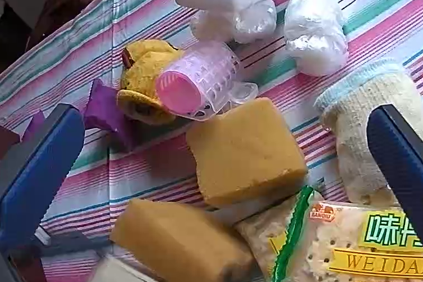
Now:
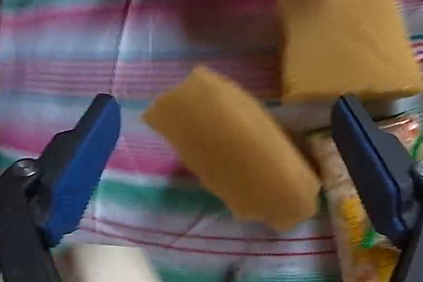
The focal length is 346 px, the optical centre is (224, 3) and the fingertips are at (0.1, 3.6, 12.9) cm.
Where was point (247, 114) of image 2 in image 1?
[173, 223]
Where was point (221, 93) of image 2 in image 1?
[146, 213]
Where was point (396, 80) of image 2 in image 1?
[277, 169]
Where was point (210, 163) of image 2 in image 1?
[151, 258]
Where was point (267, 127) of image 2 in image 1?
[196, 228]
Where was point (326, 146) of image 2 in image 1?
[249, 229]
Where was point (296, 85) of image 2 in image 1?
[205, 194]
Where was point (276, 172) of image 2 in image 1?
[193, 258]
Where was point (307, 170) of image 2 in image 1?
[235, 249]
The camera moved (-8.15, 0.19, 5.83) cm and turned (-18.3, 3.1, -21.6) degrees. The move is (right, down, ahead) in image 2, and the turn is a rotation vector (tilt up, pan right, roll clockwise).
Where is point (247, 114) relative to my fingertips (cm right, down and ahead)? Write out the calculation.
Match in image 1: (173, 223)
Lens distortion: too large to triangulate
Depth by eye ≈ 12.3 cm
Right of the camera ≈ 0.9 cm
Down from the camera ≈ 4.1 cm
From the fingertips = (right, down, depth) − fingertips = (0.9, 4.1, 12.3) − (0.1, 3.6, 12.9) = (0.8, 0.5, -0.6) cm
Between the fingers? yes
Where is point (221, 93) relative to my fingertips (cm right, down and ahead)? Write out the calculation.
Match in image 1: (146, 213)
Lens distortion: too large to triangulate
Depth by eye ≈ 12.7 cm
Right of the camera = (x − centre x) × depth ÷ focal length = (221 − 224) × 12.7 ÷ 346 = -0.1 cm
Down from the camera = (y − centre y) × depth ÷ focal length = (93 − 3) × 12.7 ÷ 346 = 3.3 cm
From the fingertips = (right, down, depth) − fingertips = (-0.1, 3.3, 12.7) − (0.1, 3.6, 12.9) = (-0.2, -0.3, -0.2) cm
Between the fingers? yes
